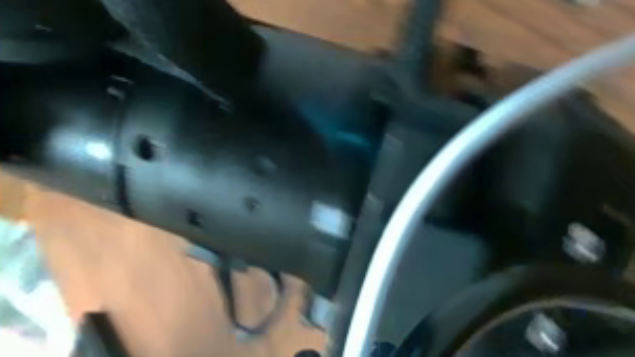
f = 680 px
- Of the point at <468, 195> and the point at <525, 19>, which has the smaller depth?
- The point at <468, 195>.
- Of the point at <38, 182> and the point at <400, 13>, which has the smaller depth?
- The point at <38, 182>.
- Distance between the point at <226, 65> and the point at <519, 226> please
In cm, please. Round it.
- 7 cm.
